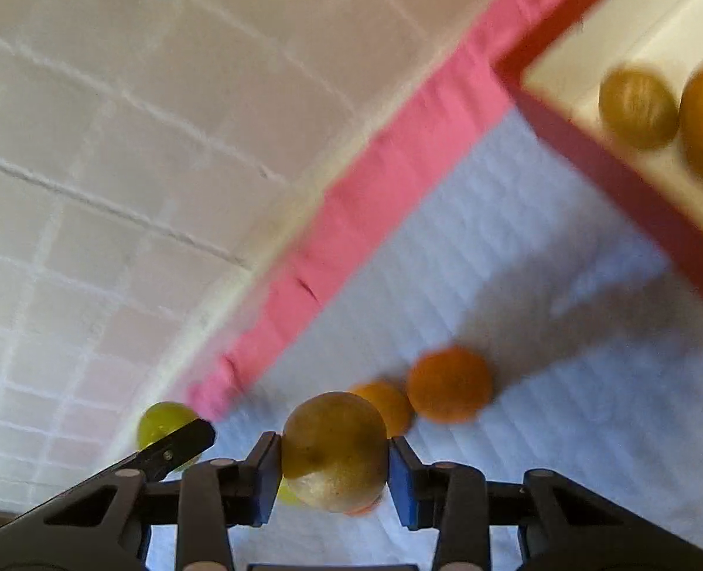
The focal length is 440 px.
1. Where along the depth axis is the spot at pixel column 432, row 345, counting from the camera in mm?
Approx. 236 millimeters
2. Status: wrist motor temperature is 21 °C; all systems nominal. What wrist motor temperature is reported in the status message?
21 °C.
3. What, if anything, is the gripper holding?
The gripper is holding a round, brownish-yellow object that resembles a fruit.
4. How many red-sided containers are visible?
One container.
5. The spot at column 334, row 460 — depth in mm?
Approx. 127 millimeters
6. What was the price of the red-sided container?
The price of the container cannot be determined from the photo.
